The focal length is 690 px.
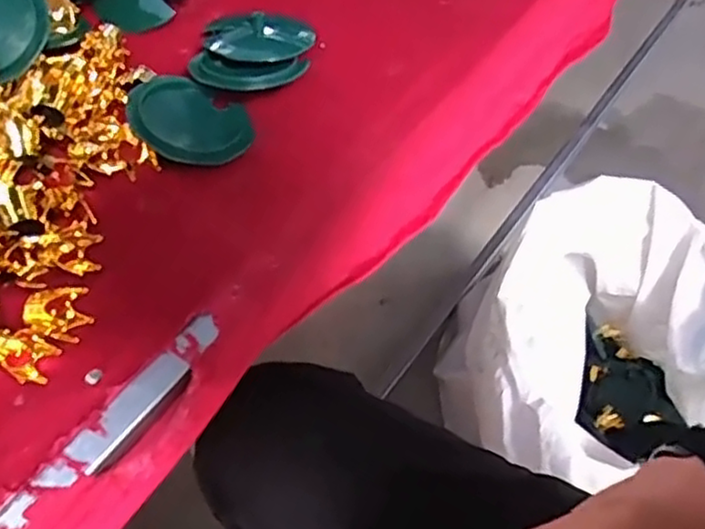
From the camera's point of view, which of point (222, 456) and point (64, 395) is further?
point (222, 456)

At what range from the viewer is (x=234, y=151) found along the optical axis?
414 millimetres

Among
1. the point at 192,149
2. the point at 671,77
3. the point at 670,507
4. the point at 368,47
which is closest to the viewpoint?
the point at 670,507

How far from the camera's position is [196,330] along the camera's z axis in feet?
1.178

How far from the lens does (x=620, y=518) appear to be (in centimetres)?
31.4

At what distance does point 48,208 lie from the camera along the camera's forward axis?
0.386m

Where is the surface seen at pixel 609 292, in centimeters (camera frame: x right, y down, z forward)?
(31.9, 3.5, 87.3)

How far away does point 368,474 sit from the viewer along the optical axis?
426mm

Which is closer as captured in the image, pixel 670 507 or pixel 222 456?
pixel 670 507

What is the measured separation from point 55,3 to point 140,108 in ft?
0.423

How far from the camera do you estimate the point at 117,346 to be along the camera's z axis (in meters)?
0.354

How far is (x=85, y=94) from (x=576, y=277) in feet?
2.054

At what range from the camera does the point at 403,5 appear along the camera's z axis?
20.20 inches

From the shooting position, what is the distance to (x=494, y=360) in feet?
2.340

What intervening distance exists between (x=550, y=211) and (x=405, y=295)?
47.6 cm

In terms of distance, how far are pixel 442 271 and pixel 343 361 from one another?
0.274 metres

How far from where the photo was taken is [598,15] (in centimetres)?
63.4

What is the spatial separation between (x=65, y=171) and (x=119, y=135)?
3.9cm

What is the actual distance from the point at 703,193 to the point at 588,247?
0.768 m

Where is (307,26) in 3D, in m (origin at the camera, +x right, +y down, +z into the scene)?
(-0.032, -0.169, 0.488)

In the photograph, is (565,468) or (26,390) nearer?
(26,390)

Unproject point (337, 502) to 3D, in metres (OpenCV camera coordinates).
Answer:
(-0.009, 0.146, 0.424)

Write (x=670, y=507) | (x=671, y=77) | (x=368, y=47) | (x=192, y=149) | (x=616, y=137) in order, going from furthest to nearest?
(x=671, y=77), (x=616, y=137), (x=368, y=47), (x=192, y=149), (x=670, y=507)
